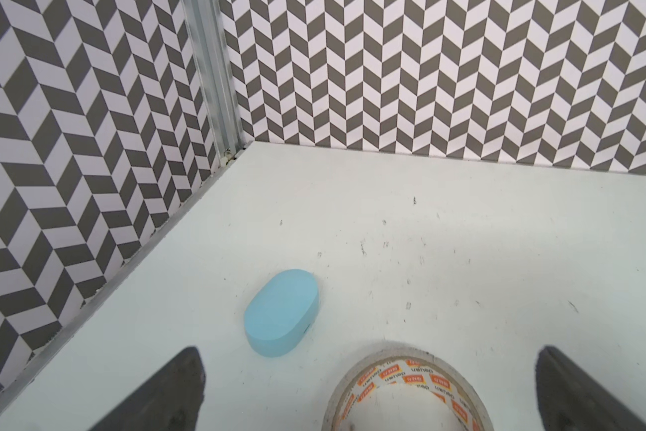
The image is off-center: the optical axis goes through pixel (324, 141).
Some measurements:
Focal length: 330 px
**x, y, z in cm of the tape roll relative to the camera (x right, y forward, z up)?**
[3.1, 21.3, -11.5]

